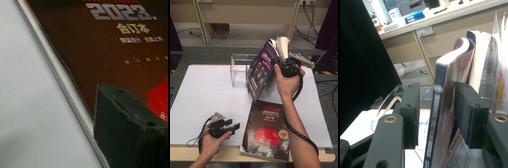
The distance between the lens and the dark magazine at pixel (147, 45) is 9.7in.
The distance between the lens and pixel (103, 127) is 3.8in.
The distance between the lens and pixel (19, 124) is 5.5in.
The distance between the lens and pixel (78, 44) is 7.8in.
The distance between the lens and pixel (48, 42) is 7.4in.
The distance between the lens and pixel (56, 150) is 5.6in.
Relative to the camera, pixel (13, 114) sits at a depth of 5.5in.
